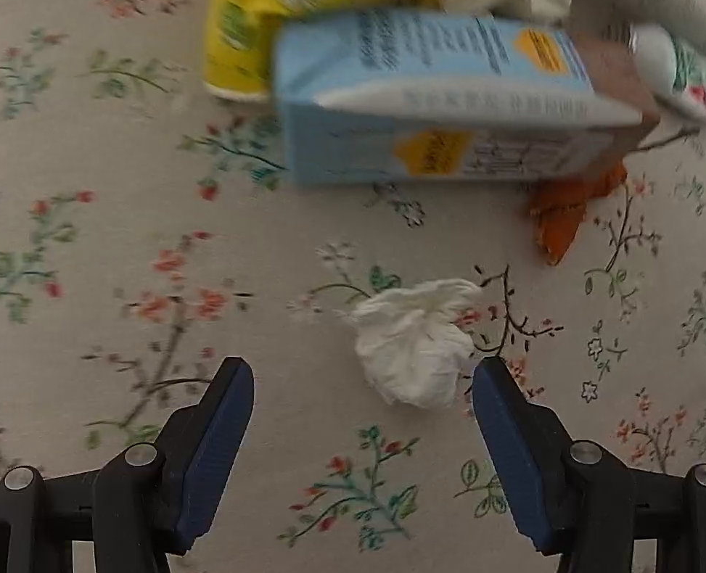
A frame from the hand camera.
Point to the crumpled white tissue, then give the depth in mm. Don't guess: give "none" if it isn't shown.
x=415, y=339, 143 mm
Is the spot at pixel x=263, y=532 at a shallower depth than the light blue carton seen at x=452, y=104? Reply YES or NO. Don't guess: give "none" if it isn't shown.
NO
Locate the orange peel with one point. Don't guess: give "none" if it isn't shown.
x=567, y=212
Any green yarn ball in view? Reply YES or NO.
NO
